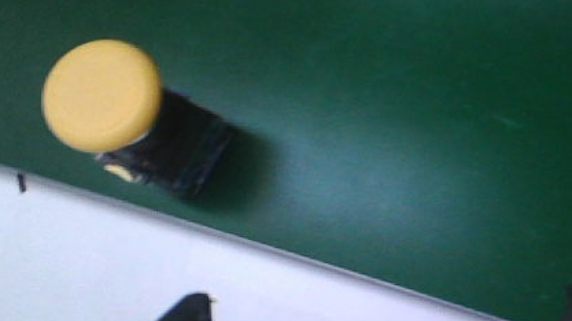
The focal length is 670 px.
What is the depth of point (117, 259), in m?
0.353
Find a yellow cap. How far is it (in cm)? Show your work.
Location: (103, 89)
Edges: (43, 96), (161, 96)
Apparent span = 161 - 43 = 118 px
Physical span ≈ 3.7 cm
Depth = focal length · physical span / apparent span = 670 · 3.7 / 118 = 21.0 cm
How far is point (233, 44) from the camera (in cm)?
29.7
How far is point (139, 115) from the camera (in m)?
0.216
